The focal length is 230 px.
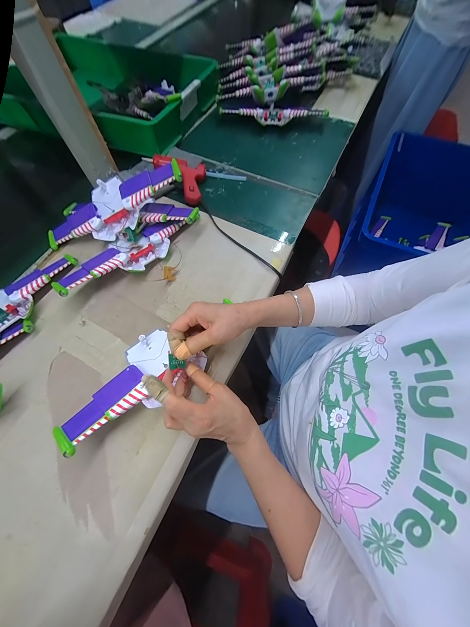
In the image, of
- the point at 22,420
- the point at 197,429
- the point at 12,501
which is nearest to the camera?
the point at 197,429

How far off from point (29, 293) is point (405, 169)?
1395mm

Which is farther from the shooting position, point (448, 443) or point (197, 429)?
point (197, 429)

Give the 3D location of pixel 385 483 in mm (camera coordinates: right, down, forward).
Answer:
(112, 127, 172)

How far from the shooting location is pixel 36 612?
25.0cm

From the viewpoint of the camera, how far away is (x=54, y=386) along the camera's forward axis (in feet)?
1.155

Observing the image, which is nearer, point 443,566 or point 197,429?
point 443,566

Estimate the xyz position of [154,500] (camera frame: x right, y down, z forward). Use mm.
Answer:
(-103, 239, 295)

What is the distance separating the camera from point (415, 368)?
0.183 meters

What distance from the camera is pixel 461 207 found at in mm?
1163

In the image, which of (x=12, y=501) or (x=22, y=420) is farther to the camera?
(x=22, y=420)

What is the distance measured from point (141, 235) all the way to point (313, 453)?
0.452 m

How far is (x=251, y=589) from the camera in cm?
60.1

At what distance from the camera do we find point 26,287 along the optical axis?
0.393 meters

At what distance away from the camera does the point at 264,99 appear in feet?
2.066

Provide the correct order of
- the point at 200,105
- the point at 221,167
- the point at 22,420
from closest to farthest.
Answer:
1. the point at 22,420
2. the point at 221,167
3. the point at 200,105

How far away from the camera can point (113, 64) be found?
2.438ft

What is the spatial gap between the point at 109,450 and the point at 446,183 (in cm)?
158.8

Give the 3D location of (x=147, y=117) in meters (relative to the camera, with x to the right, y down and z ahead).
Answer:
(-0.231, -0.516, 0.606)

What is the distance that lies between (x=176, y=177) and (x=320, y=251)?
1.597 ft

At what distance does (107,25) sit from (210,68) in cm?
77.8

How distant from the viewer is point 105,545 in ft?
0.895

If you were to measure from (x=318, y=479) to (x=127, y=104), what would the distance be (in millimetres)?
899
